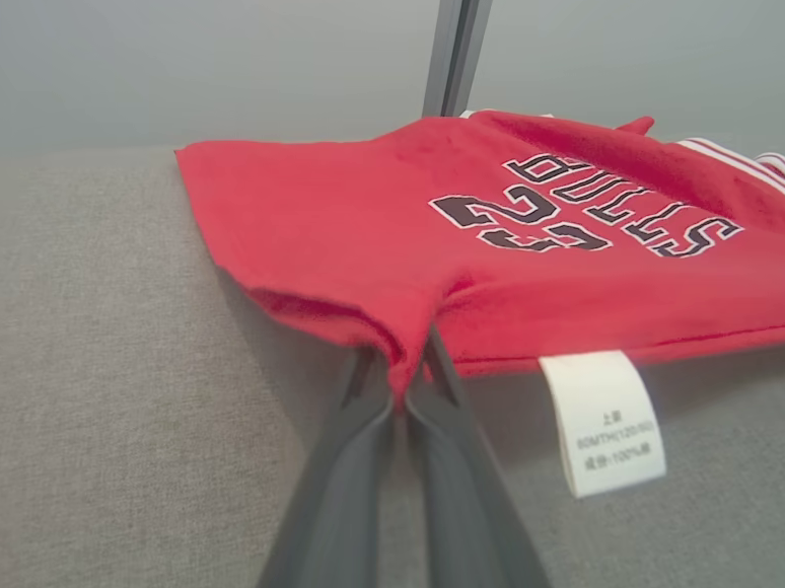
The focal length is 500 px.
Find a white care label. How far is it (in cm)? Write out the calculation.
Location: (614, 453)
Opposite edges: (590, 353), (620, 487)
Size in pixels = sqrt((620 - 590)**2 + (487 - 353)**2) = 137 px
Physical size ~ 3.1 cm
Distance = focal length * physical size / size in pixels = 500 * 3.1 / 137 = 11.3 cm
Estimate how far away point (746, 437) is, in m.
0.220
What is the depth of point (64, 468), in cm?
17.6
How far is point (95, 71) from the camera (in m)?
0.541
